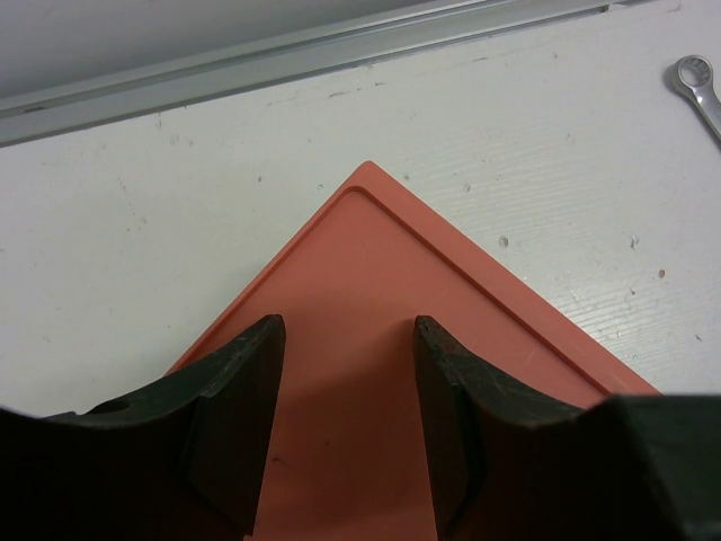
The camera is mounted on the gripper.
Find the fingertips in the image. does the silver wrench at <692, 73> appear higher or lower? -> The silver wrench at <692, 73> is higher in the image.
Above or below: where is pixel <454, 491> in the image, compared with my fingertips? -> In the image, pixel <454, 491> is below the fingertips.
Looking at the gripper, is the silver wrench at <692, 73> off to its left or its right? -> That's right.
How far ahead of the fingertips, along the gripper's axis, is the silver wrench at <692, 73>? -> Around 9.6 inches to go.
